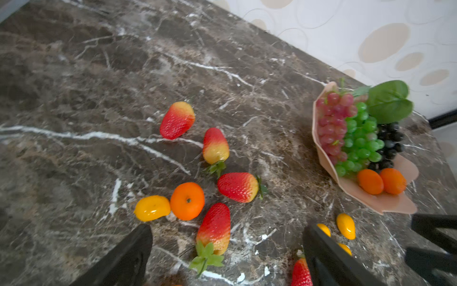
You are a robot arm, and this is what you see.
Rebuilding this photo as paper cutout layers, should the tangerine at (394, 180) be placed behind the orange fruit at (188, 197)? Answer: yes
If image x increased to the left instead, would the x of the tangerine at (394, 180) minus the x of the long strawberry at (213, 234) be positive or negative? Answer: negative
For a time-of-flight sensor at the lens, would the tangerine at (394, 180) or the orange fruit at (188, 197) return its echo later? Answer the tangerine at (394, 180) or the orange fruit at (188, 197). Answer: the tangerine
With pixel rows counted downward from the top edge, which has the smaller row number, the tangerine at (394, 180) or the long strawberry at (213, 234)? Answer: the tangerine
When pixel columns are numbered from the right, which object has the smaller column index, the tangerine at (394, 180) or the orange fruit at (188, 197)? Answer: the tangerine
